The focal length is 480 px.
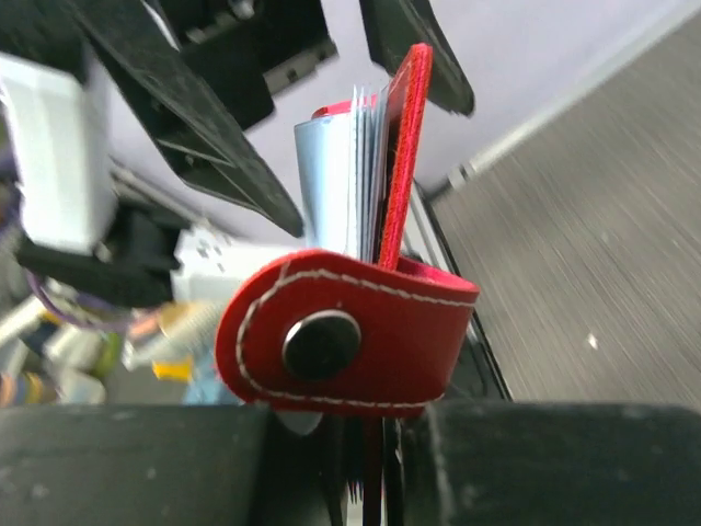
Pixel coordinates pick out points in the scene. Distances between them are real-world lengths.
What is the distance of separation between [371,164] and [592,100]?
2.036ft

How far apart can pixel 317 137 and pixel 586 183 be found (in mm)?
531

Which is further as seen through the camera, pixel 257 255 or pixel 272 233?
pixel 272 233

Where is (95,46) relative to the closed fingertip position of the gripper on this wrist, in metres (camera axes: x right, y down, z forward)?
(-0.098, -0.100, 0.030)

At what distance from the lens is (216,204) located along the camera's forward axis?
78.8 cm

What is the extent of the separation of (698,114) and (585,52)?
0.811 ft

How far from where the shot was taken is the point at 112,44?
6.60 inches

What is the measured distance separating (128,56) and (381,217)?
0.429 ft

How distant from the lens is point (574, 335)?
0.469m

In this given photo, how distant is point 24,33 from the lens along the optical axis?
0.268 metres

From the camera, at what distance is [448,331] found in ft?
0.222

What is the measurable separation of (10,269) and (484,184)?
2.035 ft

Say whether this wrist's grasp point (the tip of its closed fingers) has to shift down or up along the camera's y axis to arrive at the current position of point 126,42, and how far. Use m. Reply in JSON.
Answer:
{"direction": "up", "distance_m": 0.097}

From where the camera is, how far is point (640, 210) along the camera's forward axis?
0.482 m

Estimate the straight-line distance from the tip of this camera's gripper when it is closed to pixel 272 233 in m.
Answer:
0.719

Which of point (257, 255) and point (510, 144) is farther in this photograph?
point (510, 144)

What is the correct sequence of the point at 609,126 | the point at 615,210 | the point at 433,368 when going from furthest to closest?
the point at 609,126 → the point at 615,210 → the point at 433,368

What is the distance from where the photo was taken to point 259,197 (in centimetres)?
18.8

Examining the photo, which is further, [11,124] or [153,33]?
[11,124]

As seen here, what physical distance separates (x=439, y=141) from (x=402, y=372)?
746 millimetres

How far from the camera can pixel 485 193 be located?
2.133ft

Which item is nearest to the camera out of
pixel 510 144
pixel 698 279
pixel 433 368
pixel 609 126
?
pixel 433 368

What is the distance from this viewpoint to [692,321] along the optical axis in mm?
401

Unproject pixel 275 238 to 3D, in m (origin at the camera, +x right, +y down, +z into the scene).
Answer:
(-0.133, -0.044, 0.861)

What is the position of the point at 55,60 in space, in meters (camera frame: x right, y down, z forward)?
(-0.171, -0.118, 0.283)

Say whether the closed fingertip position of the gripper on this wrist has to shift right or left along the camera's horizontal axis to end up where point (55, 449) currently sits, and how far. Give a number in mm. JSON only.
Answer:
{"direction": "left", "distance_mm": 25}

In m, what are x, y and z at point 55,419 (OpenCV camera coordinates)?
(-0.021, 0.011, 0.035)
